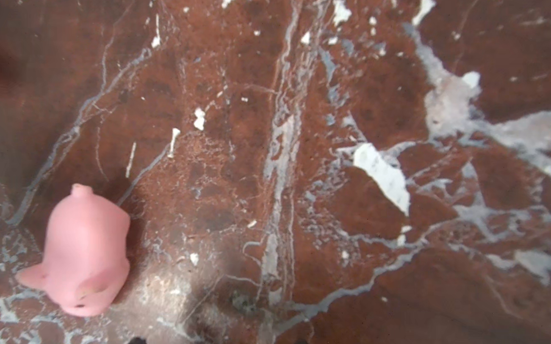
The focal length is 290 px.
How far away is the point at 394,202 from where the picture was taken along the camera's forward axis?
11.5 cm

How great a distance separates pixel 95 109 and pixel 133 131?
0.076 ft

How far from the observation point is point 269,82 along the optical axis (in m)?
0.121

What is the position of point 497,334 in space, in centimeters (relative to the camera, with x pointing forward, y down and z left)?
(10.9, 5.0, -7.1)

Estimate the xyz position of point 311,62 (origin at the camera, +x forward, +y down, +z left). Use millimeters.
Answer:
(122, -40, -12)

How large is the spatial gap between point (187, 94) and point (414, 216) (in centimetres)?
9.9

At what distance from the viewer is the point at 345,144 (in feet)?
0.386

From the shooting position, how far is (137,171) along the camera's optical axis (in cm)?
11.9

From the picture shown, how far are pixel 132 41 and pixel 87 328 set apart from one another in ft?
0.411

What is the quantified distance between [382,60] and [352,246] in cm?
6.6

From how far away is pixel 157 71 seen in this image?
0.124 meters

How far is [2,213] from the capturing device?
0.387 ft

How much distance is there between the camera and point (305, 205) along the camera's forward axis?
0.378 feet

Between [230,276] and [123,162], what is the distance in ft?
0.220

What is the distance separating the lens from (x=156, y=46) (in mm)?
125

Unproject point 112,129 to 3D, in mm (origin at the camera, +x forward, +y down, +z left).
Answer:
(121, -19, 76)

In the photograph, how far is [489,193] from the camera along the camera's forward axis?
4.51 inches

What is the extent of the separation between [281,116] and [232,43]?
0.122ft
